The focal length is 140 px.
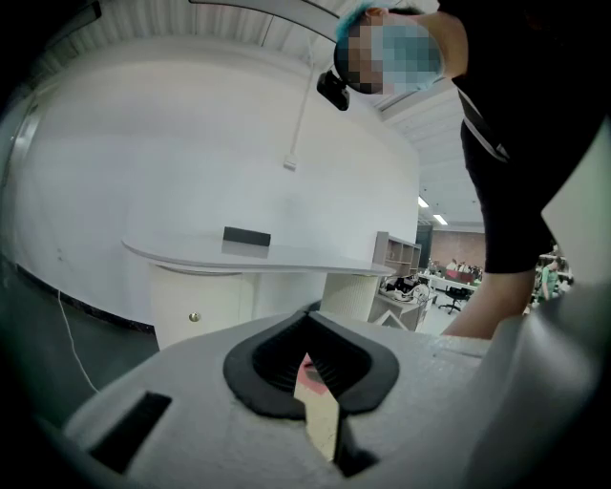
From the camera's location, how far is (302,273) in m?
1.044

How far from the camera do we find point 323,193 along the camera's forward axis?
1.066 meters

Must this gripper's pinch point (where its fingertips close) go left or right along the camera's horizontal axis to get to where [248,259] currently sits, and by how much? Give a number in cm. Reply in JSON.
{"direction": "left", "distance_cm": 16.8}

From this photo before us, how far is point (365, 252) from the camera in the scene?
1323 mm

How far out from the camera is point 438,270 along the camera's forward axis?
289.1 cm

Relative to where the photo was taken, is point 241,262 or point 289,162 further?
point 289,162

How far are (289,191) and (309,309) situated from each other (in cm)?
92.0

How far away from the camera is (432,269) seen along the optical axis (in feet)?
9.680

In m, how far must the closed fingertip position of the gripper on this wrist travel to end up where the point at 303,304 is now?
1.055

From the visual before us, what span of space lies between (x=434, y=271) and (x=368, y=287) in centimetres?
378.3

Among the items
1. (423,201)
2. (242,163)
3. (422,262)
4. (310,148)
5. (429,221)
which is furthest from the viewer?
(429,221)

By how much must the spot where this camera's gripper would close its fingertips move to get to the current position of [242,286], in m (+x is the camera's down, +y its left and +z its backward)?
(0.086, 0.205, -0.312)

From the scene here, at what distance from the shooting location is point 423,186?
2864mm

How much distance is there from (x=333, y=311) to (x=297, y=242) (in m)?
0.516

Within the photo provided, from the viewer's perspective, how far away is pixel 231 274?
37.0cm

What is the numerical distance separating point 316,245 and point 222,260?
0.811 meters

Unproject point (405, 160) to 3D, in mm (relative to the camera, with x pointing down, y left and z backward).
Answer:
(-1135, -1392, -1624)

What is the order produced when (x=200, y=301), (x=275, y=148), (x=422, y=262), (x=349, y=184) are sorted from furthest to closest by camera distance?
1. (x=422, y=262)
2. (x=349, y=184)
3. (x=275, y=148)
4. (x=200, y=301)

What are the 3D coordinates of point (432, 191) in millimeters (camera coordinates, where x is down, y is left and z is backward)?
(-1306, -3292, -2900)

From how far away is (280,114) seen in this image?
85.5 cm

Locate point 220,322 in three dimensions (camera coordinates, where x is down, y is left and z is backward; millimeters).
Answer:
(236, 251, -353)

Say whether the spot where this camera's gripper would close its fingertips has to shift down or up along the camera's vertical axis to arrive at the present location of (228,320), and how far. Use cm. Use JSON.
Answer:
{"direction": "down", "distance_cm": 18.6}

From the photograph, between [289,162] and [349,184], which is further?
[349,184]

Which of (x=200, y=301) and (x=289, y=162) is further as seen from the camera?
(x=289, y=162)

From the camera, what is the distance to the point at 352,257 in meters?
1.254

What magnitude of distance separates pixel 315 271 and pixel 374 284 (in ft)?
1.350

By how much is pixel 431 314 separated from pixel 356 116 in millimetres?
3636
